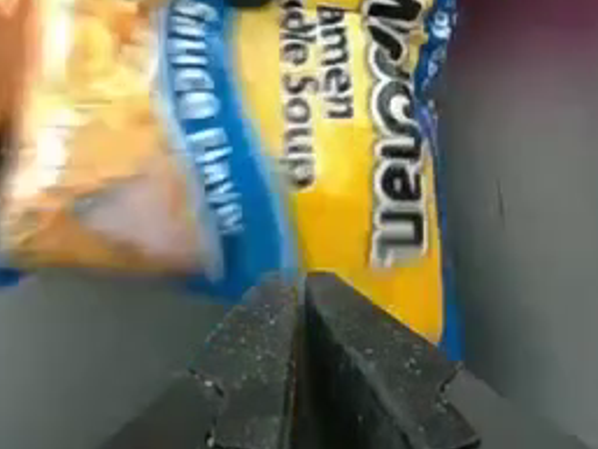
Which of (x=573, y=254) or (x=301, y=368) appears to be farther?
(x=573, y=254)

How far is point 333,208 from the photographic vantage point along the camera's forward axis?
0.510 feet

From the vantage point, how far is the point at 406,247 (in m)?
0.156

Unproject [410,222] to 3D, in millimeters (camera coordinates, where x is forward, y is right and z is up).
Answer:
(156, 22, 1)

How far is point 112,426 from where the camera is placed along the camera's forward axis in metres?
0.247

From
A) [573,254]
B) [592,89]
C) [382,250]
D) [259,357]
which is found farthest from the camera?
[592,89]

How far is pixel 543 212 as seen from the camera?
25.4 centimetres

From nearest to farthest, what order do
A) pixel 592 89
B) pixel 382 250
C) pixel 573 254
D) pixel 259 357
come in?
pixel 259 357 < pixel 382 250 < pixel 573 254 < pixel 592 89

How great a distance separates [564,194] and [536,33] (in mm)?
76

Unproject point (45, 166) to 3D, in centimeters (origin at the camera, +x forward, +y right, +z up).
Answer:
(15.7, -5.4, 1.2)

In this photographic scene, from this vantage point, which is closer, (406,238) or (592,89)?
(406,238)

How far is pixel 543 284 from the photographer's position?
24.0 centimetres

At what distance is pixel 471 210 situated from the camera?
260 mm

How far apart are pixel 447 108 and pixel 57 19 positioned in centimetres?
16.9

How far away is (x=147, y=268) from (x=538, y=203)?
0.148 m

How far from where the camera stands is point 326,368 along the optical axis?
89 millimetres

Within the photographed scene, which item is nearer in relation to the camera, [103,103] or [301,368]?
[301,368]

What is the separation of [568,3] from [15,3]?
0.232 metres

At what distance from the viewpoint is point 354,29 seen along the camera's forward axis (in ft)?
0.535

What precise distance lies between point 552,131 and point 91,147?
0.175 m

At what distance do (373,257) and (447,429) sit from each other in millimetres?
90

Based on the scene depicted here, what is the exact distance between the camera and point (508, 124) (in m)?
0.276

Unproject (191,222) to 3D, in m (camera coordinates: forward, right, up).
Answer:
(0.156, -0.022, 0.001)
